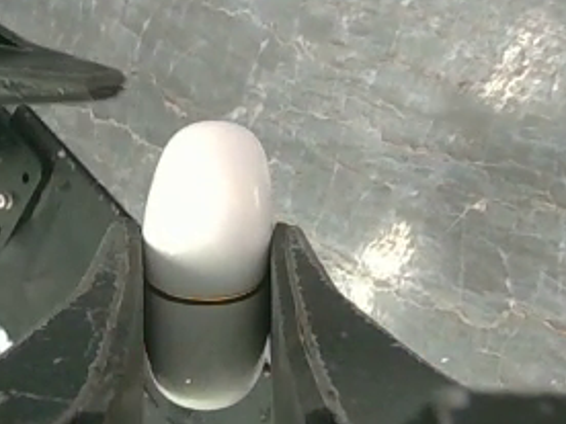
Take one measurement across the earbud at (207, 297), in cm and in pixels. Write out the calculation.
Physical size ≈ 5.0 cm
Edges: (207, 123), (207, 408)
Size in the image = 408 − 123 = 285 px
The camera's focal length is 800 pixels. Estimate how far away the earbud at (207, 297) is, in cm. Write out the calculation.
Distance from the camera = focal length × physical size / size in the image = 800 × 5.0 / 285 = 14.0 cm
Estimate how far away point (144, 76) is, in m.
0.44
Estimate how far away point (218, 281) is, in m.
0.13
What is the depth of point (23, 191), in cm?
47.4
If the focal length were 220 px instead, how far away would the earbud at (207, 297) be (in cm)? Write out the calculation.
Distance from the camera = focal length × physical size / size in the image = 220 × 5.0 / 285 = 3.9 cm
